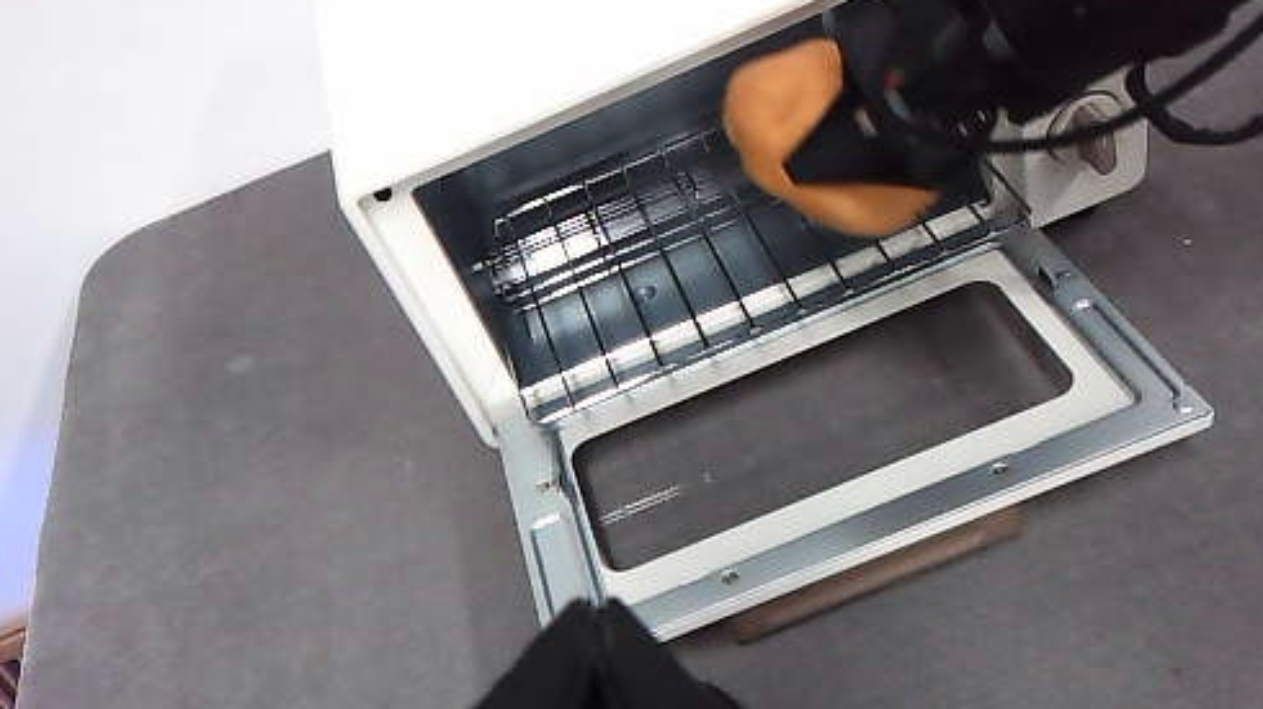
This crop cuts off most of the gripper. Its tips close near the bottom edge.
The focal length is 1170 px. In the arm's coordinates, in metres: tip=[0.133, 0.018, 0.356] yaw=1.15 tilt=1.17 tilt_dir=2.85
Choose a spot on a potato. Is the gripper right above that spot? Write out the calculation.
Potato: at (795, 114)
Where the gripper would land: below the picture
Offset right in the picture ≈ 0.033 m
Offset up in the picture ≈ 0.363 m
Picture right, in the arm's axes = (cos(yaw), sin(yaw)) = (cos(1.15), sin(1.15)) = (0.408, 0.913)
Picture up, in the arm's axes = (-sin(yaw), cos(yaw)) = (-0.913, 0.408)
Move = offset right · picture right + offset up · picture up = 0.033 · (0.408, 0.913) + 0.363 · (-0.913, 0.408) = (-0.318, 0.178) m
Target = tip + move = (0.133, 0.018) + (-0.318, 0.178) = (-0.185, 0.196) m
Length of the move = √((-0.318)² + 0.178²) = 0.364 m
Lined up (within 0.02 m)? 0.364 ≥ 0.02, so no
